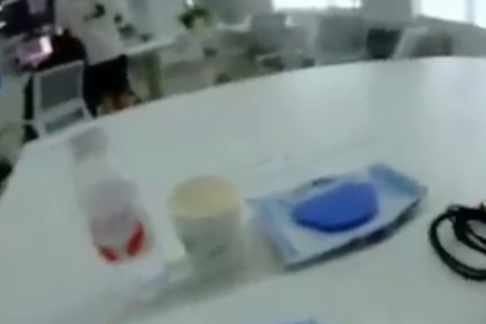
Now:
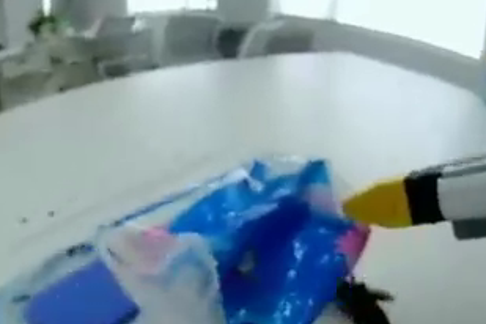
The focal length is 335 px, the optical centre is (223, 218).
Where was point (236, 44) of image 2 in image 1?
[385, 44]
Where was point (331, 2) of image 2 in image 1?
[468, 4]
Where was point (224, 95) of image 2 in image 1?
[392, 90]
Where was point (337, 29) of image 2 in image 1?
[476, 33]
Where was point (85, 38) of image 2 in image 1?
[238, 32]
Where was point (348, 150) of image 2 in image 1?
out of view
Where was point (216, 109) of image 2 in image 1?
[390, 101]
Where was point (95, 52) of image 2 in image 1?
[251, 45]
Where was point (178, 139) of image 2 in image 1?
[368, 120]
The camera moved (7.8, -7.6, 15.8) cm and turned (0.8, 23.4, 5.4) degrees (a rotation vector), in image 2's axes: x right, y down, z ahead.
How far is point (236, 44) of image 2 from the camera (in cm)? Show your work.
In image 1: (385, 44)
Lens distortion: too large to triangulate
Depth ≈ 216.1 cm
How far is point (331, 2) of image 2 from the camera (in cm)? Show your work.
In image 1: (468, 4)
Lens distortion: too large to triangulate
Depth ≈ 202.6 cm
